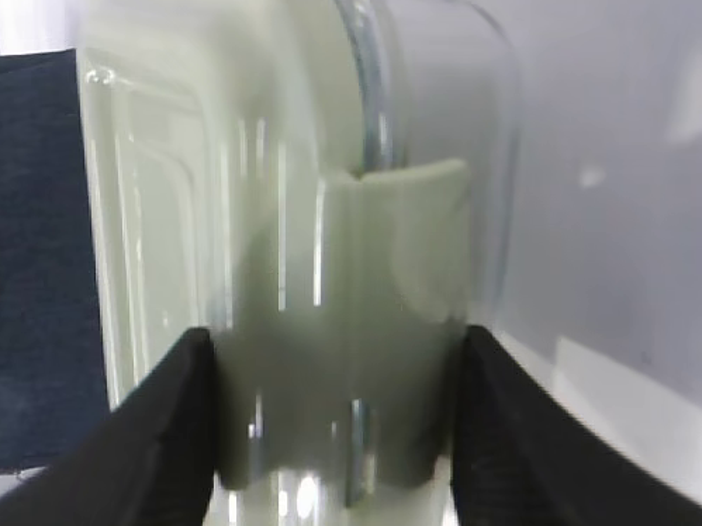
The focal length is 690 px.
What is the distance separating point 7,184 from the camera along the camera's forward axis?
351mm

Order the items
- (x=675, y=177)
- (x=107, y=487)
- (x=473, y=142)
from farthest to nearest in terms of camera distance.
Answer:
(x=473, y=142)
(x=675, y=177)
(x=107, y=487)

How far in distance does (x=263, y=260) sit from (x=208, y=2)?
3.9 centimetres

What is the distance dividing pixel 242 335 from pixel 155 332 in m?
0.049

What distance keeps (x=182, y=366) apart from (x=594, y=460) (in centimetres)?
5.7

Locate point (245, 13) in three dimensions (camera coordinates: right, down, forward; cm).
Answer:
(-1.4, -3.3, 9.1)

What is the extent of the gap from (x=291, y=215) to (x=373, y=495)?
0.043 m

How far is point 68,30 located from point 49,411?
0.821 ft

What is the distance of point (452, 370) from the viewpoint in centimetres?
10.6

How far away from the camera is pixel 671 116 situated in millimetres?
105

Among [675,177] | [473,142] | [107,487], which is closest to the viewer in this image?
[107,487]

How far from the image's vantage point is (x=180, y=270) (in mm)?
126

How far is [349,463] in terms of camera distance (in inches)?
3.86

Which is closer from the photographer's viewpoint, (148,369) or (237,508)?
(237,508)

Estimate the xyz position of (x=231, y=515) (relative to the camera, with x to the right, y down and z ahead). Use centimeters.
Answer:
(-1.9, 4.0, 11.3)

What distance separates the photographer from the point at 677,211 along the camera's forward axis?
0.108 m

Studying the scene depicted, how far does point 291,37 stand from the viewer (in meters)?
0.085

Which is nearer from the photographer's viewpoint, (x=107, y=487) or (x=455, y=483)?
(x=107, y=487)

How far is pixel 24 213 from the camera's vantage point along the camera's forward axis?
0.354 metres

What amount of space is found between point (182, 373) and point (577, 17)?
8.6 centimetres

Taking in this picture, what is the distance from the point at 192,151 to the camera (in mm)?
109

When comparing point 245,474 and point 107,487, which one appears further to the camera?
point 245,474

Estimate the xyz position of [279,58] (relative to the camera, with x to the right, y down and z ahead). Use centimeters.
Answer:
(-0.9, -2.6, 8.7)
